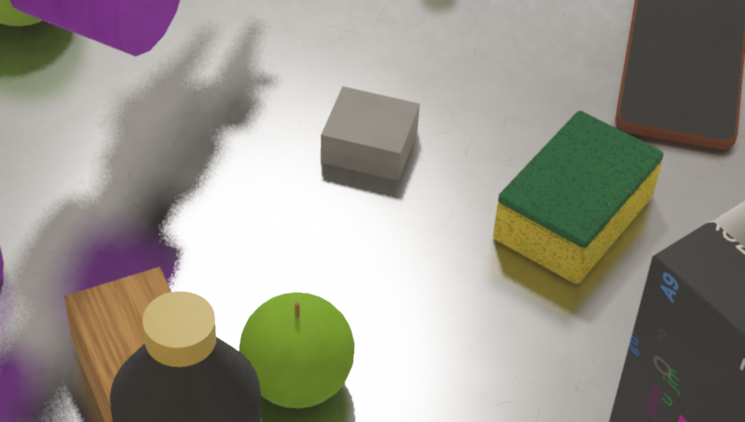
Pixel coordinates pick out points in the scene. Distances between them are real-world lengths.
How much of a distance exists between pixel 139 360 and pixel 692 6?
54.1cm

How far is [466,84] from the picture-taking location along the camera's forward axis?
100.1cm

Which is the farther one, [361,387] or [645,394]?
[361,387]

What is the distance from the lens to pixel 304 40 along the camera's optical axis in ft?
3.359

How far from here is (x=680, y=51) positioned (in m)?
1.018

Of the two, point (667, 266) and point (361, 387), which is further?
point (361, 387)

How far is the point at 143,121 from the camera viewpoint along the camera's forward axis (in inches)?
38.04

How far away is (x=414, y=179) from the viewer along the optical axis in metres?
0.942

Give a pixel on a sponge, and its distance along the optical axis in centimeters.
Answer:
(577, 196), 88.5 centimeters

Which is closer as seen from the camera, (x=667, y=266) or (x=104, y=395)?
(x=667, y=266)

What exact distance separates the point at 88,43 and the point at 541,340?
1.202ft

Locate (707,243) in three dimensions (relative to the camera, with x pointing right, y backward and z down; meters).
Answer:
(0.146, -0.677, 0.014)

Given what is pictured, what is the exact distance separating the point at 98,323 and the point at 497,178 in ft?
0.882

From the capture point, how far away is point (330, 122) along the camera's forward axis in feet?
3.078

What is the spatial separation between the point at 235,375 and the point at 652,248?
1.101 ft

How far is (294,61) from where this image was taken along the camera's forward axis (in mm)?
1009

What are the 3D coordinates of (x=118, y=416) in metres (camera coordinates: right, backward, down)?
(-0.110, -0.668, 0.088)

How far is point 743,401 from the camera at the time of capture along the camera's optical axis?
664 mm
